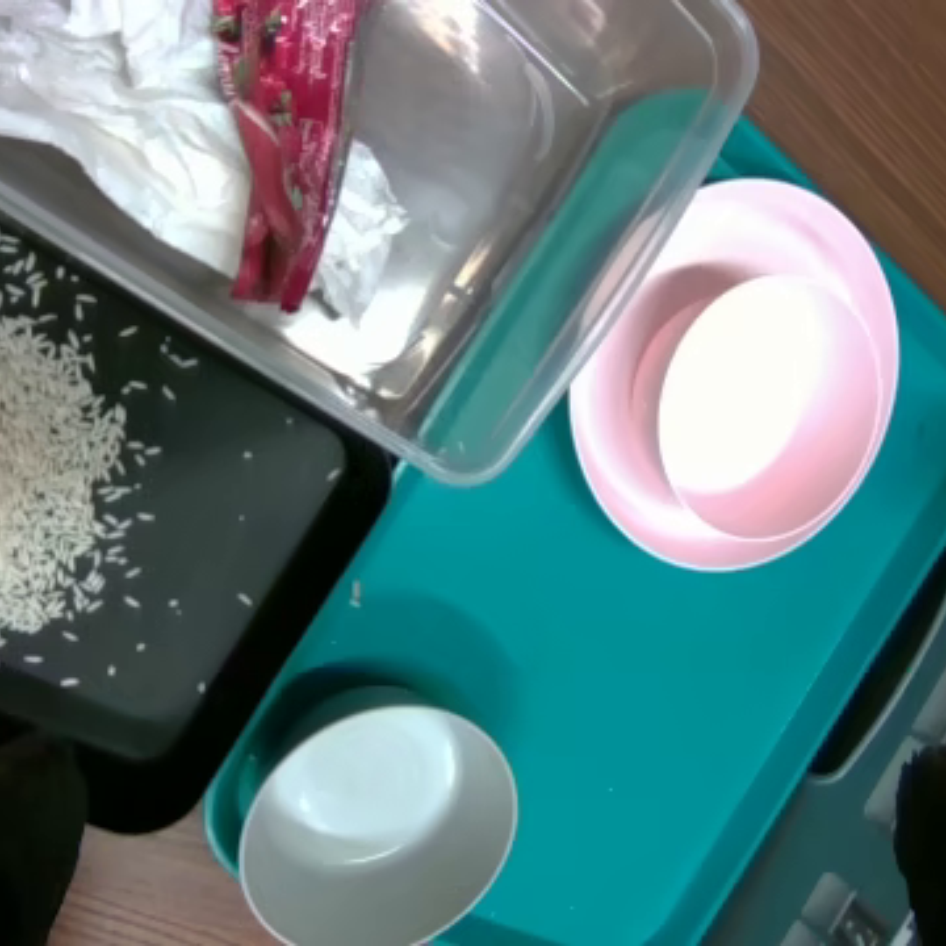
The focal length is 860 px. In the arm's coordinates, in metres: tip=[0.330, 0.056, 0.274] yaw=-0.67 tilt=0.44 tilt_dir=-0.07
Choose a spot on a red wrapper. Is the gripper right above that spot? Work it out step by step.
Red wrapper: pixel (290, 38)
Spot straight below the gripper: (244, 421)
Offset right in the image ≈ 0.016 m
Offset up in the image ≈ 0.135 m
Image right, in the arm's axes = (cos(yaw), sin(yaw)) = (cos(-0.67), sin(-0.67)) = (0.784, -0.621)
Image up, in the arm's axes = (-sin(yaw), cos(yaw)) = (0.621, 0.784)
Move = offset right × image right + offset up × image up = 0.016 × (0.784, -0.621) + 0.135 × (0.621, 0.784) = (0.096, 0.096) m
Goal = tip + move = (0.330, 0.056) + (0.096, 0.096) = (0.426, 0.152) m
Distance to move = √(0.096² + 0.096²) = 0.136 m
Lined up (within 0.02 m)? 0.136 ≥ 0.02, so no
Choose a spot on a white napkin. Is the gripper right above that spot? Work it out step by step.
White napkin: pixel (80, 77)
Spot straight below the gripper: (244, 421)
Offset right in the image ≈ -0.049 m
Offset up in the image ≈ 0.120 m
Image right, in the arm's axes = (cos(yaw), sin(yaw)) = (cos(-0.67), sin(-0.67)) = (0.784, -0.621)
Image up, in the arm's axes = (-sin(yaw), cos(yaw)) = (0.621, 0.784)
Move = offset right × image right + offset up × image up = -0.049 × (0.784, -0.621) + 0.120 × (0.621, 0.784) = (0.036, 0.125) m
Goal = tip + move = (0.330, 0.056) + (0.036, 0.125) = (0.366, 0.181) m
Distance to move = √(0.036² + 0.125²) = 0.130 m
Lined up (within 0.02 m)? 0.130 ≥ 0.02, so no
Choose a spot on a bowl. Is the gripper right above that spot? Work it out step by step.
Bowl: pixel (768, 434)
Spot straight below the gripper: (244, 421)
Offset right in the image ≈ 0.258 m
Offset up in the image ≈ -0.018 m
Image right, in the arm's axes = (cos(yaw), sin(yaw)) = (cos(-0.67), sin(-0.67)) = (0.784, -0.621)
Image up, in the arm's axes = (-sin(yaw), cos(yaw)) = (0.621, 0.784)
Move = offset right × image right + offset up × image up = 0.258 × (0.784, -0.621) + (-0.018) × (0.621, 0.784) = (0.191, -0.174) m
Goal = tip + move = (0.330, 0.056) + (0.191, -0.174) = (0.521, -0.118) m
Distance to move = √(0.191² + (-0.174)²) = 0.258 m
Lined up (within 0.02 m)? 0.258 ≥ 0.02, so no
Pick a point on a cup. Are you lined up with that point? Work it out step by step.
Cup: pixel (377, 836)
Spot straight below the gripper: (244, 421)
Offset right in the image ≈ 0.051 m
Offset up in the image ≈ -0.205 m
Image right, in the arm's axes = (cos(yaw), sin(yaw)) = (cos(-0.67), sin(-0.67)) = (0.784, -0.621)
Image up, in the arm's axes = (-sin(yaw), cos(yaw)) = (0.621, 0.784)
Move = offset right × image right + offset up × image up = 0.051 × (0.784, -0.621) + (-0.205) × (0.621, 0.784) = (-0.087, -0.192) m
Goal = tip + move = (0.330, 0.056) + (-0.087, -0.192) = (0.243, -0.136) m
Distance to move = √((-0.087)² + (-0.192)²) = 0.211 m
Lined up (within 0.02 m)? 0.211 ≥ 0.02, so no
